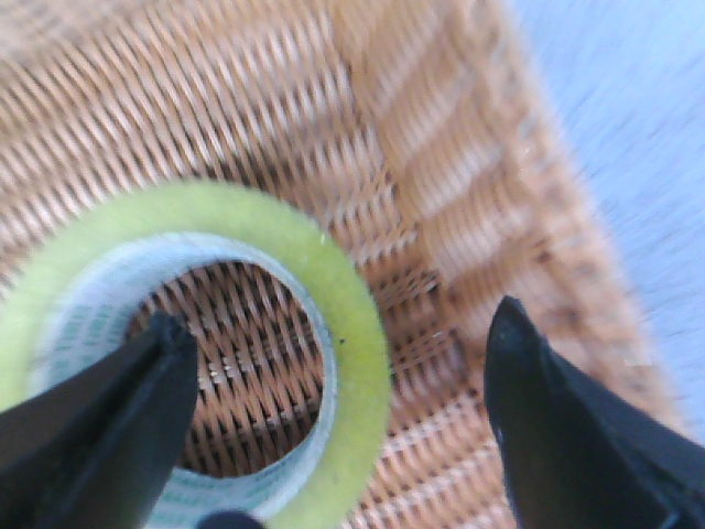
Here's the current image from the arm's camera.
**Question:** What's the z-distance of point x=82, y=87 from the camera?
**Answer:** 8.7 inches

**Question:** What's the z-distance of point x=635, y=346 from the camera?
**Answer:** 6.1 inches

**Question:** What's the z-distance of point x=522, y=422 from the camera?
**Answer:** 3.9 inches

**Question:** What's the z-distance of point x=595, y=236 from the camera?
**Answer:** 6.2 inches

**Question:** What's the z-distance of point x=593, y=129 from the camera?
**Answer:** 9.1 inches

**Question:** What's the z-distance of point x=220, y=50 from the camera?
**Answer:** 8.7 inches

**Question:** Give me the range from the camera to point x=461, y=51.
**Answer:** 6.4 inches

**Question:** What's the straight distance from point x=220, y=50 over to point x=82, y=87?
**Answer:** 2.3 inches

